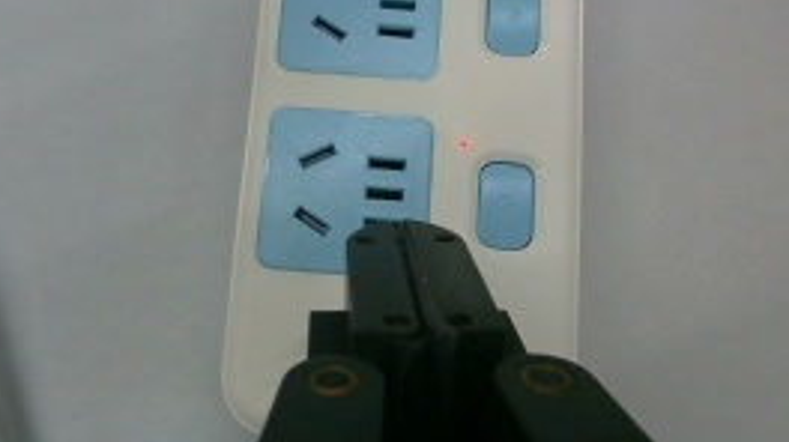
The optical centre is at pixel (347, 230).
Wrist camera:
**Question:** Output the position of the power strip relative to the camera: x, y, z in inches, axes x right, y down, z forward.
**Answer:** [0.6, -1.1, 5.4]

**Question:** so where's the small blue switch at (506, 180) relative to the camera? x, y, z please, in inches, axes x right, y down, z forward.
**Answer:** [1.3, -0.4, 5.3]

